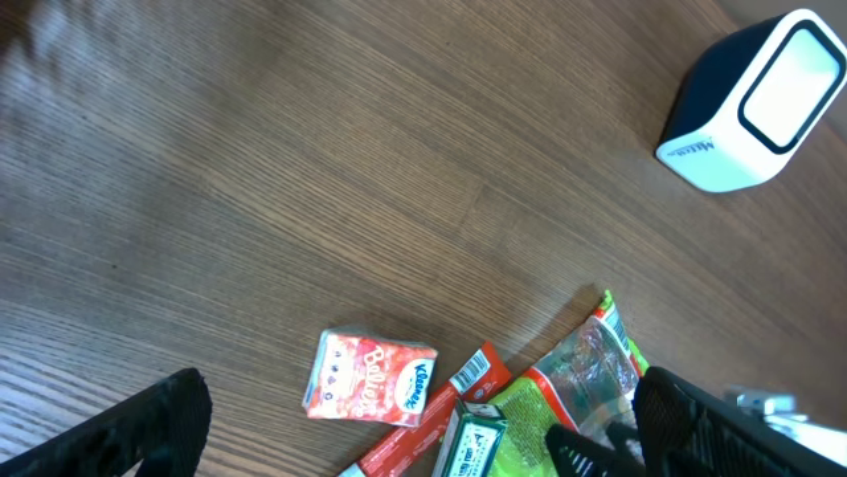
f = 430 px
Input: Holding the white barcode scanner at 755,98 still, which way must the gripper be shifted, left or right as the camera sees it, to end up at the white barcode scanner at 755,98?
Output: right
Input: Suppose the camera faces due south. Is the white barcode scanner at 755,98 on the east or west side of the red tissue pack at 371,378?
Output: west
